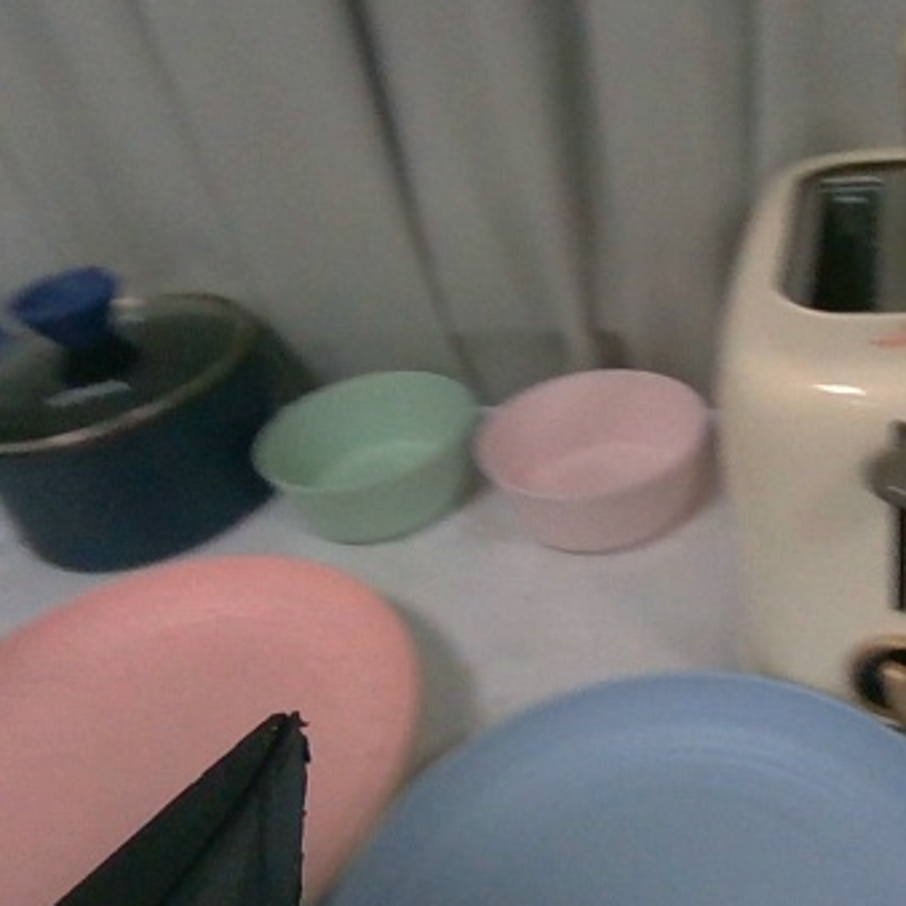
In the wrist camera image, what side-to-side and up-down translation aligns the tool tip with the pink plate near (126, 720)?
8.9 inches left; 10.3 inches down
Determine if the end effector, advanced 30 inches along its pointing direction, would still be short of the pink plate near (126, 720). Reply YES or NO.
NO
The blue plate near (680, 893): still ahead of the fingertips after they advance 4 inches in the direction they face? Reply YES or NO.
YES
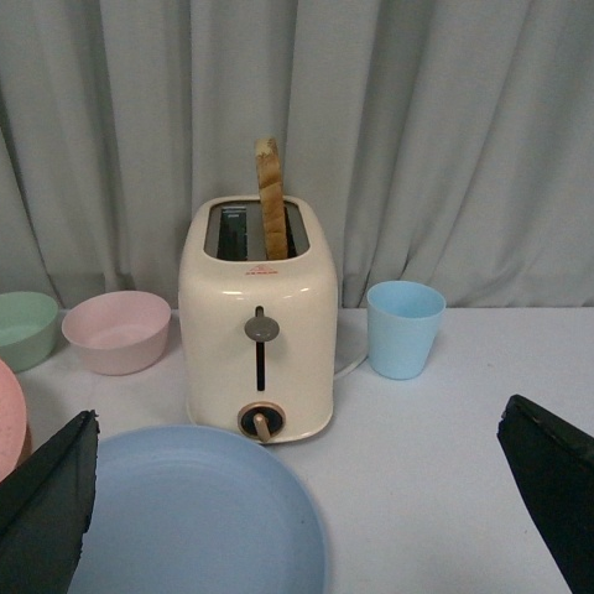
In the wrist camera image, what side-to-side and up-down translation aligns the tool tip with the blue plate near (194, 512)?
1.7 inches left; 10.0 inches down
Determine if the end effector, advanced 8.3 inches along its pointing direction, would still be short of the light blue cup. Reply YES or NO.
YES
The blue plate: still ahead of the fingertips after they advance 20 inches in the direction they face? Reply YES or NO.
NO
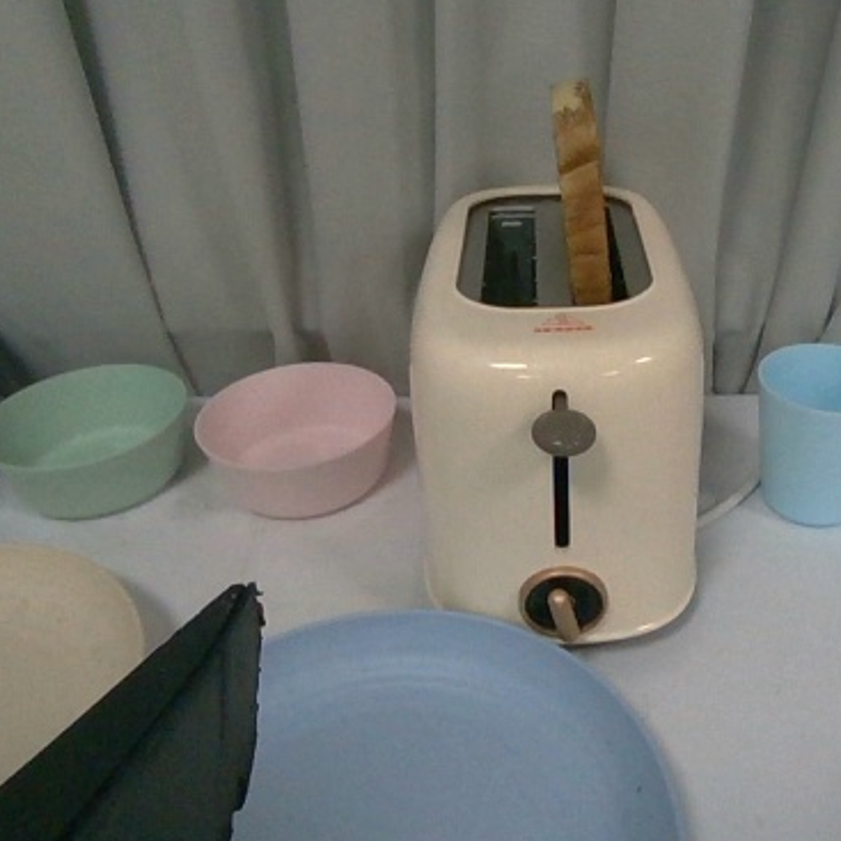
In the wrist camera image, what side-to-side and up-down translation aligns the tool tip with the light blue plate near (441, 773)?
1.7 inches left; 10.0 inches down
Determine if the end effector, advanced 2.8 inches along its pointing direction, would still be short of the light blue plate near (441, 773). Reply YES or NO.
YES
